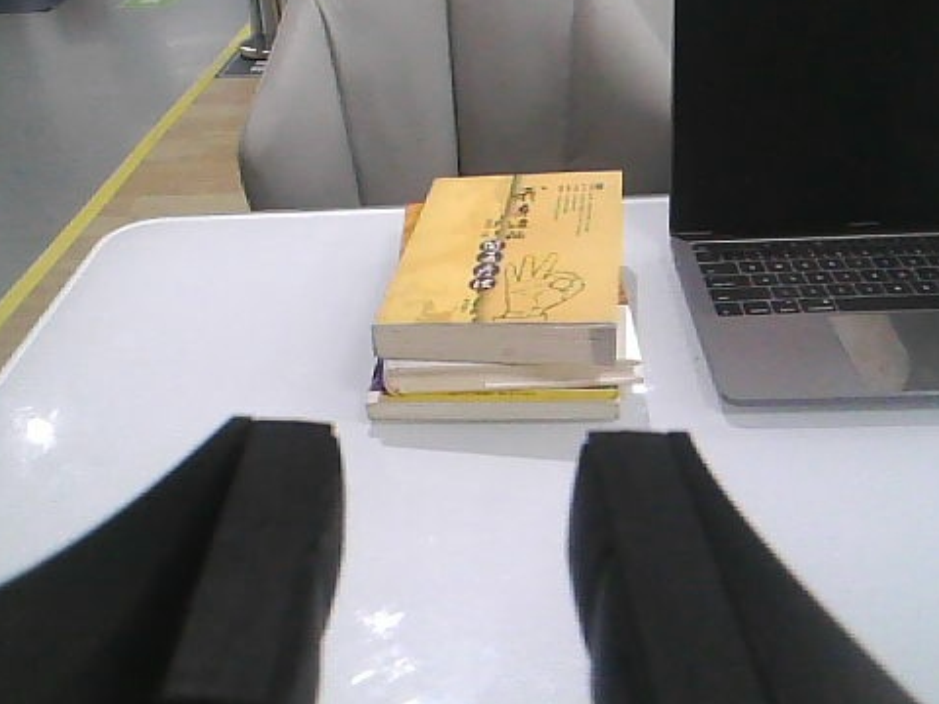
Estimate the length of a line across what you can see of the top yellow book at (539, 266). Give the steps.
Real size ≈ 14.4 cm
Edge pixels: (398, 266), (619, 266)
Size in the image = 619 − 398 = 221 px
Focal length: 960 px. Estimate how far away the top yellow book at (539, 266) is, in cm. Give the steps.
Distance = focal length × real size / size in the image = 960 × 14.4 / 221 = 62.6 cm
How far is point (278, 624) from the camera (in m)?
0.08
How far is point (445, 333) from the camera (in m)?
0.57
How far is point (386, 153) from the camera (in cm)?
110.0
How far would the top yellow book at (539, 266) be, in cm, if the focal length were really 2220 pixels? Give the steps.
Distance = focal length × real size / size in the image = 2220 × 14.4 / 221 = 144.7 cm
